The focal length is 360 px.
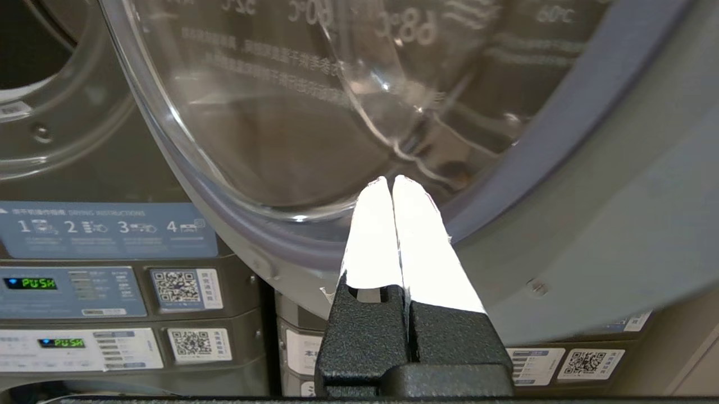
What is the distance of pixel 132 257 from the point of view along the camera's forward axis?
0.544 meters

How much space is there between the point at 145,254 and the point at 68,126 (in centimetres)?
19.8

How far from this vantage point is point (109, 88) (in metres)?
0.445

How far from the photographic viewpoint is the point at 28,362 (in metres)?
0.636

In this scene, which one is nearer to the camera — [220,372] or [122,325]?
[122,325]

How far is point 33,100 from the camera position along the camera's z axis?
1.494 ft

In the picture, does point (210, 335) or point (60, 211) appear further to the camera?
point (210, 335)

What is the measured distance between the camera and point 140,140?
1.508ft

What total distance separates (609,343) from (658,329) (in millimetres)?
134

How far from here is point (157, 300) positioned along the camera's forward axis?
59.1 centimetres

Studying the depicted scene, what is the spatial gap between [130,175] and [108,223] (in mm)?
87

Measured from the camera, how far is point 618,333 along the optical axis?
635 millimetres

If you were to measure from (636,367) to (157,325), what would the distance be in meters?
0.931

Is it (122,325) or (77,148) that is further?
(122,325)

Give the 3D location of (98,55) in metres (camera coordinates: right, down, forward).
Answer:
(-0.311, -0.176, 0.430)

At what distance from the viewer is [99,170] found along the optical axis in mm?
474

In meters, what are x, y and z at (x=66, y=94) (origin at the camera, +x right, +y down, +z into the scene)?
(-0.363, -0.136, 0.449)
